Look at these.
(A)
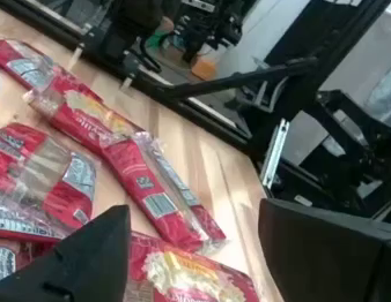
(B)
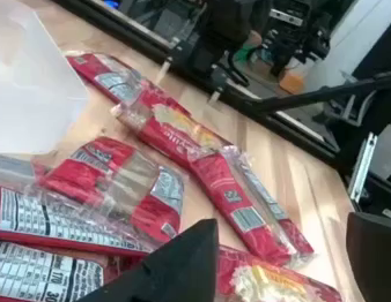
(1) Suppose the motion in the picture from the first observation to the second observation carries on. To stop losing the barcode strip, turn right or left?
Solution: Right.
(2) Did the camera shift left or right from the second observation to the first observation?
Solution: Right.
